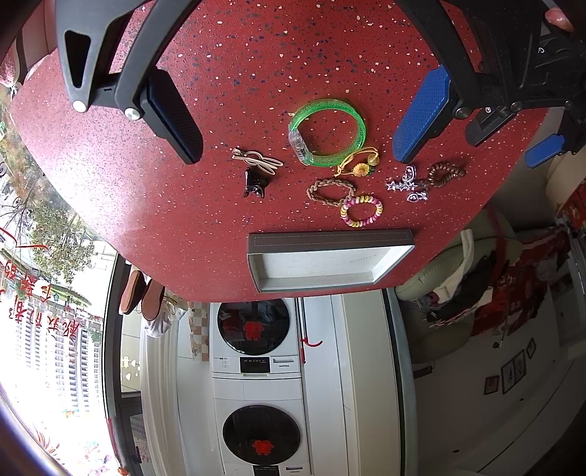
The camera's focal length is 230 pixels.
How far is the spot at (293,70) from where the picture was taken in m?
roughly 0.151 m

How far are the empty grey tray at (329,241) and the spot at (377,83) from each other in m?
roughly 0.244 m

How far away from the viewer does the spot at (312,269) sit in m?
roughly 0.492 m

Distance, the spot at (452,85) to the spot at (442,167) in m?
roughly 0.232 m

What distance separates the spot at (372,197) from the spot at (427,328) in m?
roughly 1.624 m

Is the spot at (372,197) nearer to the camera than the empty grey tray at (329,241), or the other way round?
the spot at (372,197)

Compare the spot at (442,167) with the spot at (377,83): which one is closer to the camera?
the spot at (377,83)

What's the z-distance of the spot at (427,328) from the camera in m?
roughly 1.388 m

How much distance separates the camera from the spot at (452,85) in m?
roughly 0.053 m

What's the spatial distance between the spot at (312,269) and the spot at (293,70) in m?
roughly 0.407 m

